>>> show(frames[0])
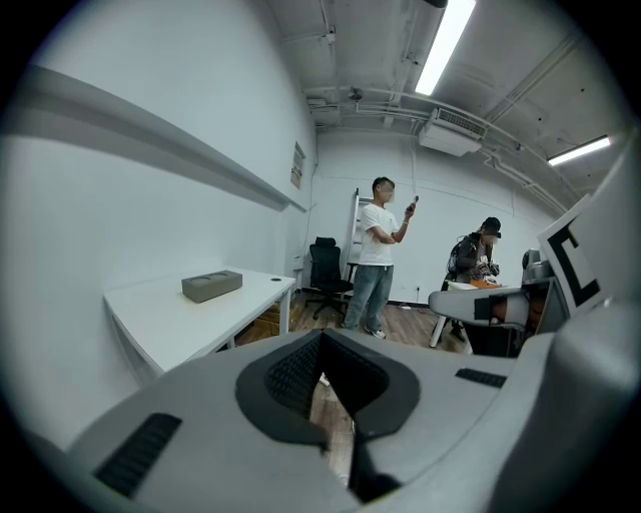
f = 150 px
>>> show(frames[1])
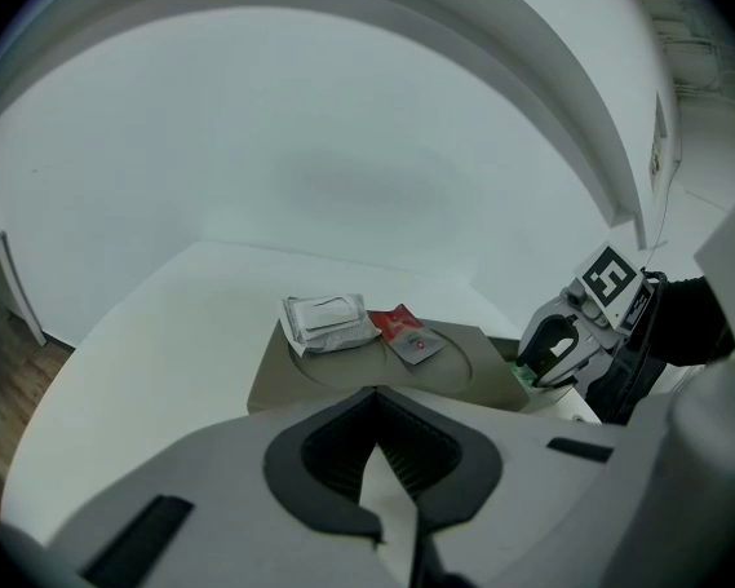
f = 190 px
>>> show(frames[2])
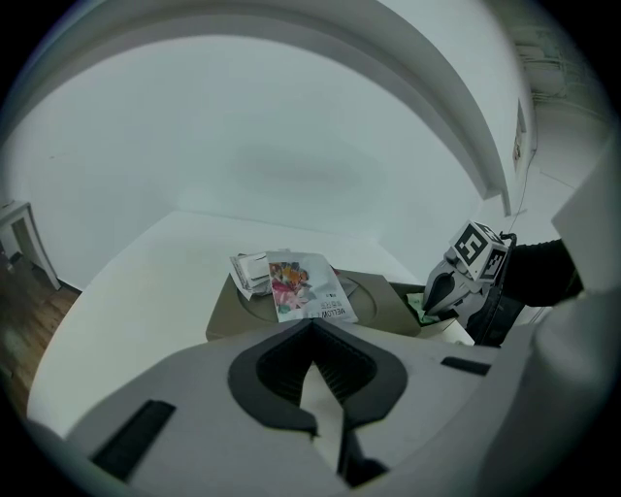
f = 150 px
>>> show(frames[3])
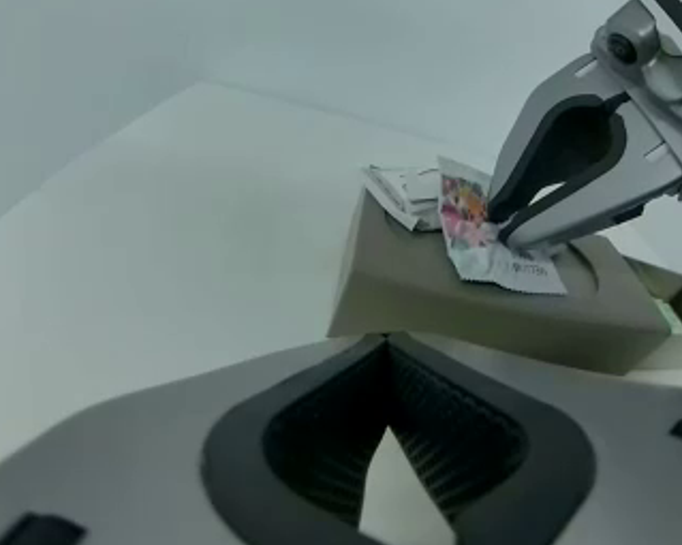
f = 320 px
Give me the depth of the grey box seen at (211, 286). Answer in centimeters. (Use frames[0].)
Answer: Roughly 52.8 cm from the viewpoint.
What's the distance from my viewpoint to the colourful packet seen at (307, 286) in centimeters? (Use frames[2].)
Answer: 15.0 cm, roughly.
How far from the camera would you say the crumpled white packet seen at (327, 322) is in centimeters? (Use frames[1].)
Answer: I'd say 14.8 cm.
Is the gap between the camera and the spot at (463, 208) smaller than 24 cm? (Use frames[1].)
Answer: No.
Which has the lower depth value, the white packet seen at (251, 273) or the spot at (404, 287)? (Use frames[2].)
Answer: The white packet seen at (251, 273) is closest.
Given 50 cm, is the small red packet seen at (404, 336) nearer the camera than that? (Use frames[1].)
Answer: Yes.
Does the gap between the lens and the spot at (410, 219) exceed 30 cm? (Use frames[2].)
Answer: Yes.
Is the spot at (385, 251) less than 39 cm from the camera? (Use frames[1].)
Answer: No.
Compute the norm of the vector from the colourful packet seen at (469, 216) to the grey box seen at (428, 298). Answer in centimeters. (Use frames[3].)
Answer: It comes to 6.2 cm.
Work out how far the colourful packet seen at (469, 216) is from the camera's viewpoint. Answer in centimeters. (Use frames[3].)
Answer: It's 18.5 cm away.
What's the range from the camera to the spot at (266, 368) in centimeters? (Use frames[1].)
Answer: The camera is 11.7 cm from the spot at (266, 368).
